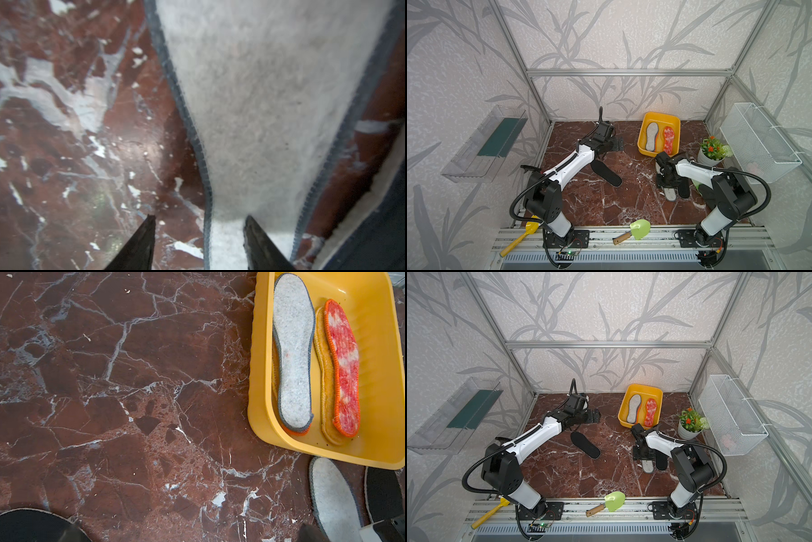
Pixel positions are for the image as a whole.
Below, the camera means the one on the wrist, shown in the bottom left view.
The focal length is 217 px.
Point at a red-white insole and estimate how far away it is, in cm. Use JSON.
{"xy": [343, 368], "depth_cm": 36.6}
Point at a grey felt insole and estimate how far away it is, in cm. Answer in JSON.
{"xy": [294, 349], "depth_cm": 33.0}
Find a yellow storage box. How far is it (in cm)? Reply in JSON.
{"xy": [333, 456], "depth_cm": 26.1}
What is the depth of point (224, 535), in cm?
27.3
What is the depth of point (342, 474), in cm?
35.1
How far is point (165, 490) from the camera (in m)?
0.263
